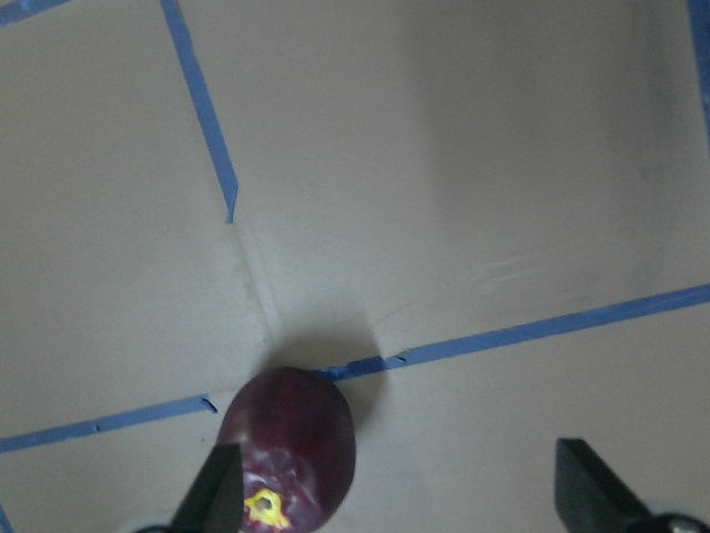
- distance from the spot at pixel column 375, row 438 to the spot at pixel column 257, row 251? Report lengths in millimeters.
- About 129 millimeters apart.
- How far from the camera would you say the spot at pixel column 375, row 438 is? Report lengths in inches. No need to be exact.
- It's about 12 inches away.
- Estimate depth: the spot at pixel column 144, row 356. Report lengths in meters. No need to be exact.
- The depth is 0.31 meters.
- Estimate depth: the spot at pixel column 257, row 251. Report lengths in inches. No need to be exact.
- Maybe 11 inches.
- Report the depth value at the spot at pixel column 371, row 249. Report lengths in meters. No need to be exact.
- The spot at pixel column 371, row 249 sits about 0.28 meters away.
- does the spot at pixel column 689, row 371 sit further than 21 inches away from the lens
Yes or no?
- No
